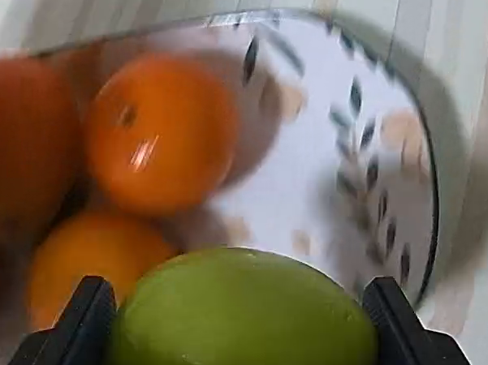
width of the orange at [161, 124] in mm? Just the number. 59
Which one is less deep in the scene, the orange at [161, 124] or the green apple at [238, 358]? green apple
